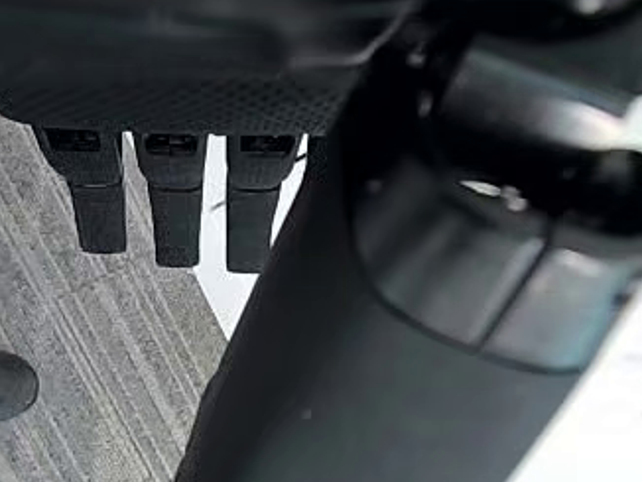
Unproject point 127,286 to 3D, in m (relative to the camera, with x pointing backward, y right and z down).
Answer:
(-0.585, -0.199, 0.045)

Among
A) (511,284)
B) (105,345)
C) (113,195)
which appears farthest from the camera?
(105,345)

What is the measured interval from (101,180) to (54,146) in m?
0.026

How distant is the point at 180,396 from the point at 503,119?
0.593 meters

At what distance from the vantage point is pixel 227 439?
0.180 feet

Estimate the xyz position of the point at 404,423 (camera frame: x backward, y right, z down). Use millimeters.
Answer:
(-51, 7, 16)

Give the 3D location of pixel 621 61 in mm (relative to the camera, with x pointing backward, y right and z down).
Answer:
(-52, 23, -14)

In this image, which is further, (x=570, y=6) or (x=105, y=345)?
(x=105, y=345)

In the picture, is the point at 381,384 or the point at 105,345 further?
the point at 105,345

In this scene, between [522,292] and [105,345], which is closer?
[522,292]

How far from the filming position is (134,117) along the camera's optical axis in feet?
0.280

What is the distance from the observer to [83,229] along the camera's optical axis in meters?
0.160

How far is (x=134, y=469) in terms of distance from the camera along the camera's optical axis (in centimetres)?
55.6

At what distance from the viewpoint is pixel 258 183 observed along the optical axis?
0.410ft

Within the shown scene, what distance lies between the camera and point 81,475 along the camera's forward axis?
52.9cm

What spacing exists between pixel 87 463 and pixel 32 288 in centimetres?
18.2

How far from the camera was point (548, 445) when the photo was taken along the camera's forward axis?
1.189 feet

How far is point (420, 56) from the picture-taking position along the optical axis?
5.3cm

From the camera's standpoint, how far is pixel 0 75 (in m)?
0.064

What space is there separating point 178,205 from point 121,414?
0.479 m

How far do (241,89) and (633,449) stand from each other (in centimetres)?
32.4

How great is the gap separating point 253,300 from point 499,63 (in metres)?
0.028

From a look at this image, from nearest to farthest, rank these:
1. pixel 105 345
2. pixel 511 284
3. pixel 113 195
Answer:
pixel 511 284, pixel 113 195, pixel 105 345
